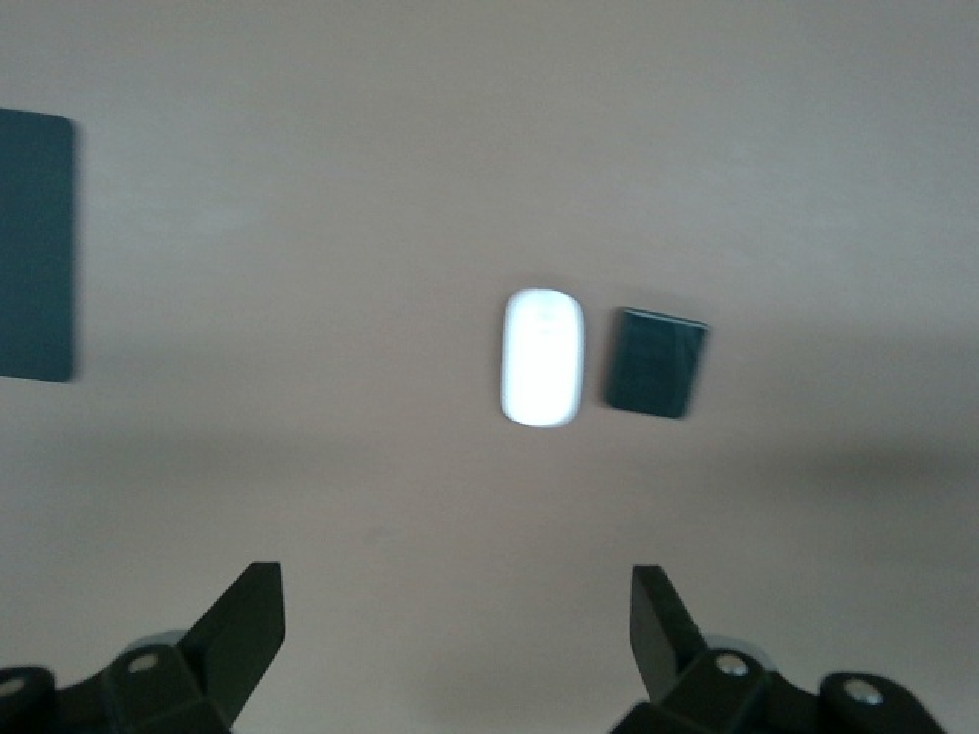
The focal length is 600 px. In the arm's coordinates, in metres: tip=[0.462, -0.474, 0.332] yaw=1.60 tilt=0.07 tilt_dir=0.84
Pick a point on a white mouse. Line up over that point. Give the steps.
White mouse: at (545, 321)
Where the gripper would land: (461, 392)
Error right in the picture ~ 0.068 m
Error up in the picture ~ 0.060 m
Picture right, in the arm's axes = (cos(yaw), sin(yaw)) = (cos(1.60), sin(1.60)) = (-0.029, 1.000)
Picture up, in the arm's axes = (-sin(yaw), cos(yaw)) = (-1.000, -0.029)
Move = error right * picture right + error up * picture up = 0.068 * (-0.029, 1.000) + 0.060 * (-1.000, -0.029) = (-0.062, 0.066) m
New position = tip + move = (0.462, -0.474) + (-0.062, 0.066) = (0.400, -0.408) m
Distance to move = sqrt((-0.062)**2 + 0.066**2) = 0.091 m
Lined up to begin with (within 0.02 m)? 0.091 >= 0.02, so no
